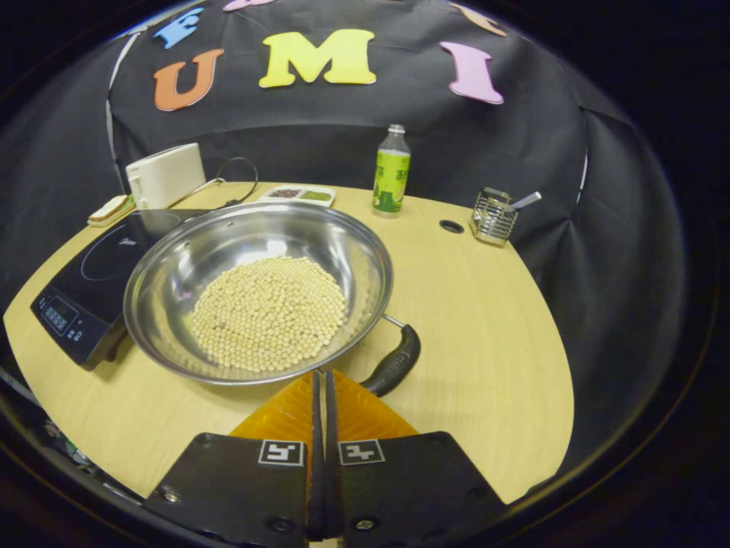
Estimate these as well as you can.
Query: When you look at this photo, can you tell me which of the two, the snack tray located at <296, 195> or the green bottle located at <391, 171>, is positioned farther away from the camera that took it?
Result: the snack tray
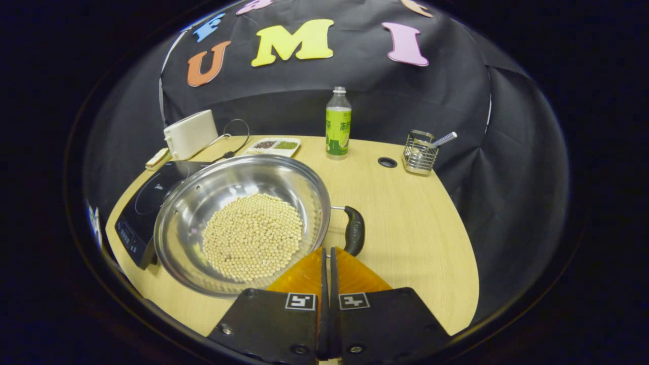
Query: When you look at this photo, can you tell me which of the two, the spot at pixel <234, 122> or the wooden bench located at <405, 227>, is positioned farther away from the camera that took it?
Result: the spot at pixel <234, 122>
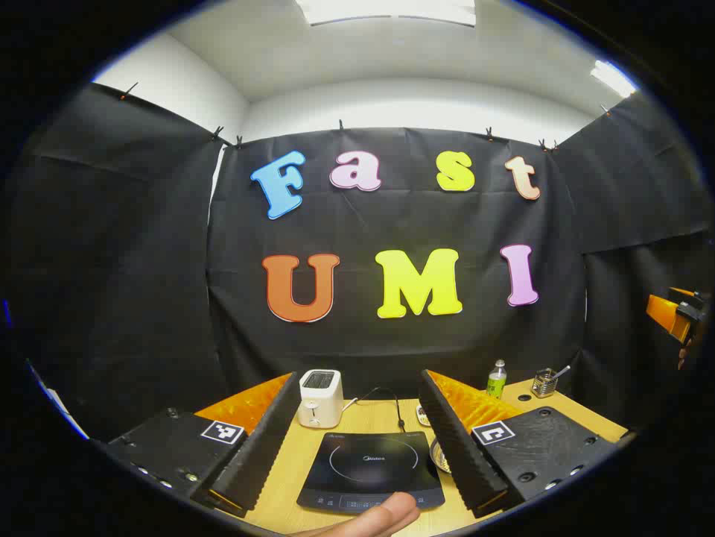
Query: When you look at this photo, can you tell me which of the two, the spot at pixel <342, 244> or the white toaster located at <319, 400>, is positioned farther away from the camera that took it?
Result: the spot at pixel <342, 244>
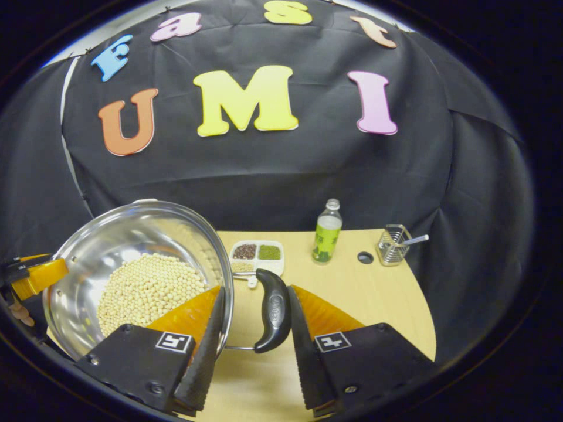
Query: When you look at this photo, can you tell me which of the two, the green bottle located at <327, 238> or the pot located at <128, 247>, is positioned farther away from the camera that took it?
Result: the green bottle
